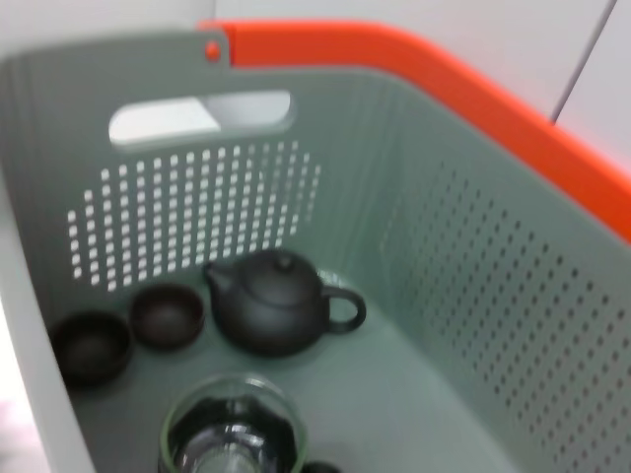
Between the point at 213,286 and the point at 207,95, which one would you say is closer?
the point at 207,95

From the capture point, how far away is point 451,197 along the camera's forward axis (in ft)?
1.18

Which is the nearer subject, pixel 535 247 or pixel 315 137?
pixel 535 247

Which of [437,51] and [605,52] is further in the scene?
[437,51]

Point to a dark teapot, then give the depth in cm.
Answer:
(275, 302), 36.9 cm

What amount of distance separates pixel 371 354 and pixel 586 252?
169 millimetres

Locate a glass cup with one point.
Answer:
(226, 434)

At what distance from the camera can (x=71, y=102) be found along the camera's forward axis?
280 millimetres

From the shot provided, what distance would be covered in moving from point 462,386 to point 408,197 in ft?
0.43

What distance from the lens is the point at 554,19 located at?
31.6 centimetres

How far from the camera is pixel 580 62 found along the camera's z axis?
1.024 feet

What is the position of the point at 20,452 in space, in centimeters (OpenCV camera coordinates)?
(-16.5, 11.7, 33.1)

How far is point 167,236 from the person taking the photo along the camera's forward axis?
0.37 m

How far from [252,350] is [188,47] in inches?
7.28

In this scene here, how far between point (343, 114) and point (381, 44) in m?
0.05

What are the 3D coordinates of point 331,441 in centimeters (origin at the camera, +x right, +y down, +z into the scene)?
(0.6, 12.1, 35.9)

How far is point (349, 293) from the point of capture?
1.354 ft

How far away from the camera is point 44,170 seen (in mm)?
296

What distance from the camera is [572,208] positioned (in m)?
0.30
